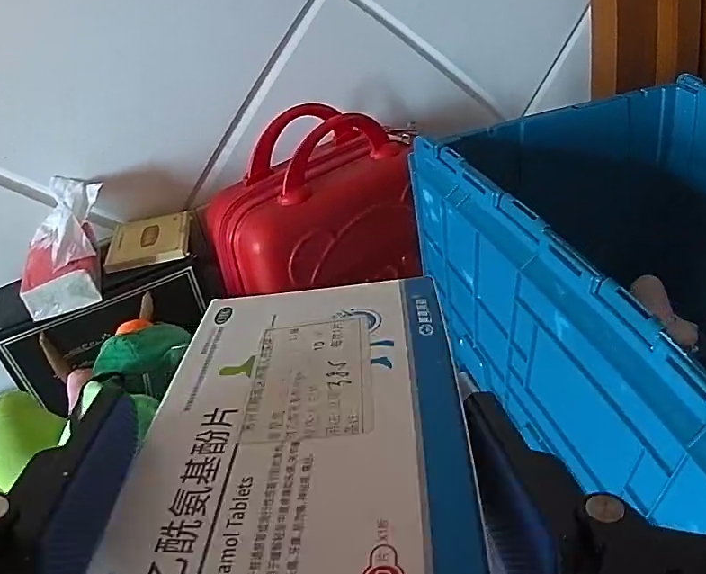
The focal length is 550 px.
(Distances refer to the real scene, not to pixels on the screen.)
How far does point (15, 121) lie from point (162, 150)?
0.645 feet

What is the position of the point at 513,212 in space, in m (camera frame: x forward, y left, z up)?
(0.393, -0.119, 0.053)

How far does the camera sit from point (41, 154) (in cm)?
59.4

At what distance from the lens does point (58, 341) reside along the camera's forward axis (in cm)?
58.9

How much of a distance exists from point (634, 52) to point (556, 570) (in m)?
0.928

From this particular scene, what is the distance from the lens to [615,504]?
79mm

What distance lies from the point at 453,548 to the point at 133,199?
0.693 metres

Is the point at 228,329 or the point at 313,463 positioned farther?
the point at 228,329

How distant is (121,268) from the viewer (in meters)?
0.613

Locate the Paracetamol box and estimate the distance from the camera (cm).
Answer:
[293, 491], 9.6 cm

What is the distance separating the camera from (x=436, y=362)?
0.128m

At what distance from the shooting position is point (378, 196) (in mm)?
627

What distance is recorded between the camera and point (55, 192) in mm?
625

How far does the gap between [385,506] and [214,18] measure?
65.3 centimetres

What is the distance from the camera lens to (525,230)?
0.381 m

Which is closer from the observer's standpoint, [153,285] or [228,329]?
[228,329]

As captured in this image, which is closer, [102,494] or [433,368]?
[102,494]

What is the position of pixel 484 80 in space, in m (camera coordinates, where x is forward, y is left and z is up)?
(0.819, -0.215, 0.323)
